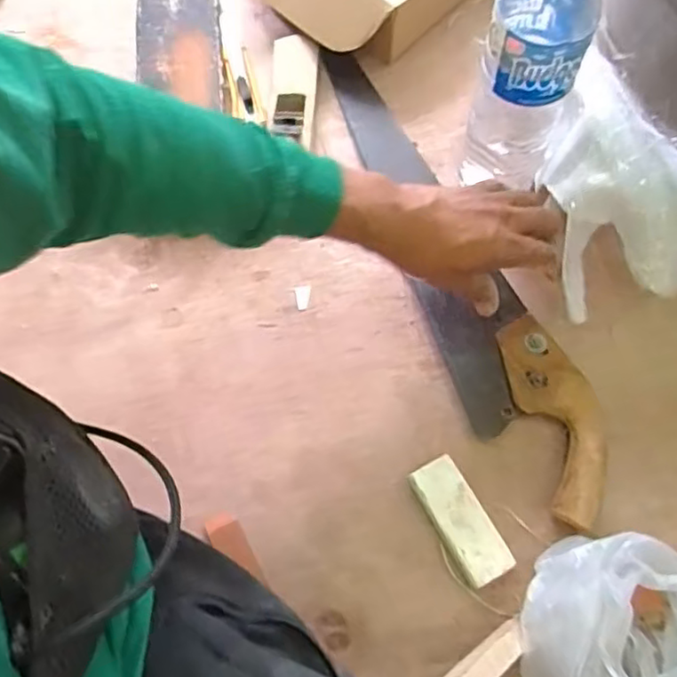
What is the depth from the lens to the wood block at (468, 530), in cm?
53.1
